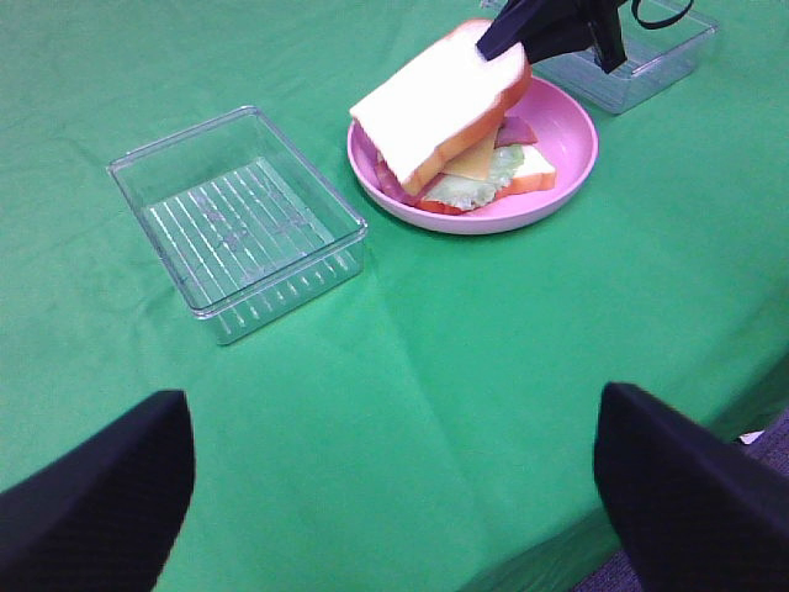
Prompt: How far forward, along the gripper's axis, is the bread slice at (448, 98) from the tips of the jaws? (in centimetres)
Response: 37.4cm

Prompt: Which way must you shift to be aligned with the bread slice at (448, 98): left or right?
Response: right

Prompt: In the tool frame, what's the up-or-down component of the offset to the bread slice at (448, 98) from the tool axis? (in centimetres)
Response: up 3.0cm

